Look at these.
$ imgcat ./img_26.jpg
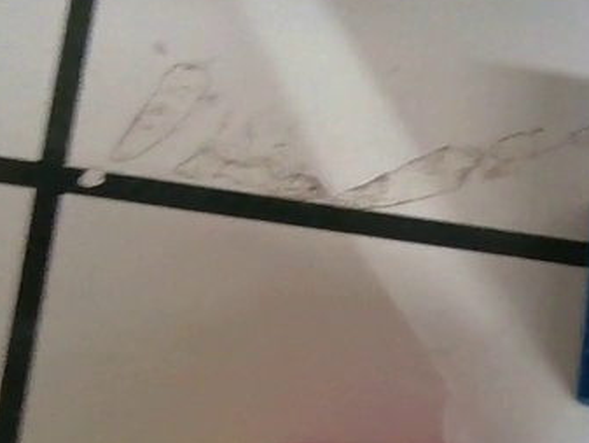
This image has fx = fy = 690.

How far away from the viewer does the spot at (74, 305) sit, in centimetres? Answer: Roughly 10.0 cm from the viewpoint.
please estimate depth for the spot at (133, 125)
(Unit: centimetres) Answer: Looks like 10.5 cm.
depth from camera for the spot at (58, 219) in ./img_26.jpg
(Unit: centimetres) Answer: The depth is 10.2 cm.
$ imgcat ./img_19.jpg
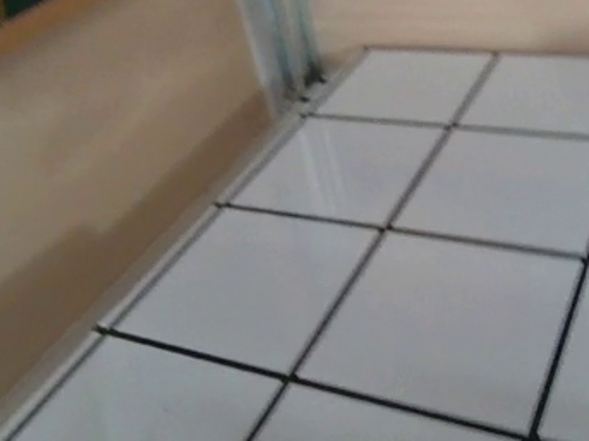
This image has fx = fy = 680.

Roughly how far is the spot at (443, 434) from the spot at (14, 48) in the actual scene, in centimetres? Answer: Just about 28.4 cm.
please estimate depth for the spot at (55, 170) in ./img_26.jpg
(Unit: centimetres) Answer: 10.3 cm, roughly.
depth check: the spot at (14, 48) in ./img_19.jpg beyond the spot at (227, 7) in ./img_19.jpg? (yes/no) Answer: No
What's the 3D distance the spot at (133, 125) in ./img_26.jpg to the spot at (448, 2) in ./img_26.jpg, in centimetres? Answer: It comes to 5.1 cm.
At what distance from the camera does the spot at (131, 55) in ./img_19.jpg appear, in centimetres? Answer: The camera is 43.3 cm from the spot at (131, 55) in ./img_19.jpg.
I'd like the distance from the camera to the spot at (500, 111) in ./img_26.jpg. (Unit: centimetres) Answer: Maybe 10.5 cm.
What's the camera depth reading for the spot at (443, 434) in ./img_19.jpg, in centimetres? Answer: Approximately 23.4 cm.
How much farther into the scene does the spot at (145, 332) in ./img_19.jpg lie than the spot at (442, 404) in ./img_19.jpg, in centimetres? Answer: I'd say 7.5 cm.
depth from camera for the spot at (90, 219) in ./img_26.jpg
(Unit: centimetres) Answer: Estimated at 10.2 cm.
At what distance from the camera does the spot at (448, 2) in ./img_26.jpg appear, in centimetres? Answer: Roughly 10.8 cm from the viewpoint.
